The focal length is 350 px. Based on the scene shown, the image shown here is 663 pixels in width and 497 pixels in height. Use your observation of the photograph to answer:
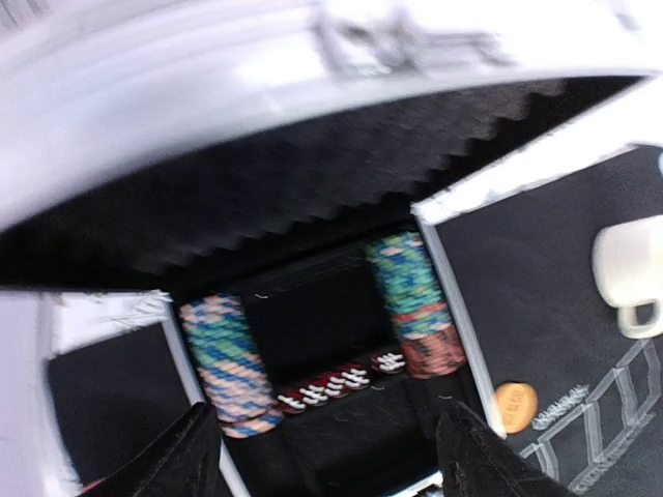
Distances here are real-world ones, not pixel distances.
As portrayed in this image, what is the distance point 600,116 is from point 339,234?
404 millimetres

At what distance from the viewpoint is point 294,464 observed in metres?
0.227

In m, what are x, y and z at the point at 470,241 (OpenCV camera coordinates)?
(0.128, -0.002, 0.301)

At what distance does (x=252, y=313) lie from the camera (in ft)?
0.818

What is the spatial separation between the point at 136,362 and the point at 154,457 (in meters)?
0.212

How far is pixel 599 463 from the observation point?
272mm

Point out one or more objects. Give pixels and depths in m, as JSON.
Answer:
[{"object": "orange disc", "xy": [515, 406], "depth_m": 0.272}]

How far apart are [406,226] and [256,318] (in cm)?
12.9

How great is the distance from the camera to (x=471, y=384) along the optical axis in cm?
24.9

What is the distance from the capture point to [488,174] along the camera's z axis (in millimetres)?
323

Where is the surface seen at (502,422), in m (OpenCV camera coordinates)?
(0.159, 0.163, 0.267)

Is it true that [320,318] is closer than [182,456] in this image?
No

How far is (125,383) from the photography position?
0.756 ft

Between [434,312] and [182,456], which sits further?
[434,312]

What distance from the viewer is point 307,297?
0.260m

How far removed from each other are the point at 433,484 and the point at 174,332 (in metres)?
0.224

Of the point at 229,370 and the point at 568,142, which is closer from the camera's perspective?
the point at 229,370

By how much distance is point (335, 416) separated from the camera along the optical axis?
0.810ft
